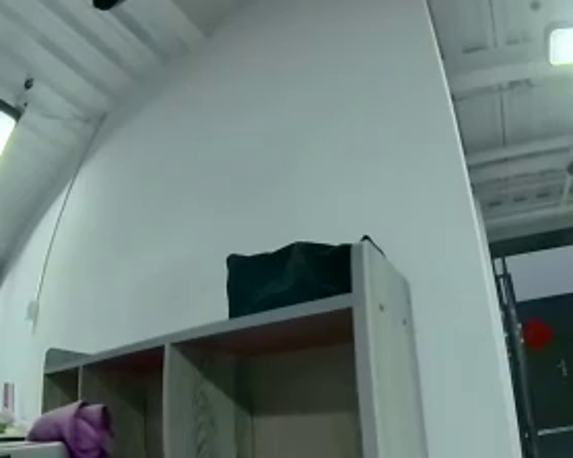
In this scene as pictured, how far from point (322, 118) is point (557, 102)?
74.88 inches

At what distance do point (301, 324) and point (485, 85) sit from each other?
178.6cm

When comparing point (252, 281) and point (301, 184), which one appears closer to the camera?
point (252, 281)

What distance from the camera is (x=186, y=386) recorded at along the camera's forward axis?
36.6 centimetres

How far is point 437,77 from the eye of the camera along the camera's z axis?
510 mm

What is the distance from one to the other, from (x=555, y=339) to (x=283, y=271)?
11.209 ft

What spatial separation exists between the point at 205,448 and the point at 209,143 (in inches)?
28.13

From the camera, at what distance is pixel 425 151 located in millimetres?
441

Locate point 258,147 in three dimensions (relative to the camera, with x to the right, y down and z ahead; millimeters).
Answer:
(-62, -170, 712)

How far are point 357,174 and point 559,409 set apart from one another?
3.375 m

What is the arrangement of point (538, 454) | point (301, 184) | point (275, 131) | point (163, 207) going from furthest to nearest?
point (538, 454), point (163, 207), point (275, 131), point (301, 184)

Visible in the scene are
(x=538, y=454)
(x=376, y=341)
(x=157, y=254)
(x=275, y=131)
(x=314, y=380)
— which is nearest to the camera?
(x=376, y=341)

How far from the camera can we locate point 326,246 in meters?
0.367

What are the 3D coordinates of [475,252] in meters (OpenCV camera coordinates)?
(0.217, 0.019, 0.322)

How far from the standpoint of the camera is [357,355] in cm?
21.9

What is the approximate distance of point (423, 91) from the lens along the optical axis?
0.510 m

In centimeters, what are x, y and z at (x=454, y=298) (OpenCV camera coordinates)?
(18.6, 7.3, 31.2)

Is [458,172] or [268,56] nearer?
[458,172]

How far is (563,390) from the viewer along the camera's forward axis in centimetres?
194.0

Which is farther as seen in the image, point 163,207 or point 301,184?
point 163,207

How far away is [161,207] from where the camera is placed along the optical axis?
88.5 cm

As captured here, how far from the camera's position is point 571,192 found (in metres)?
2.053

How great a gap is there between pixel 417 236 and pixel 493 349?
0.177 m
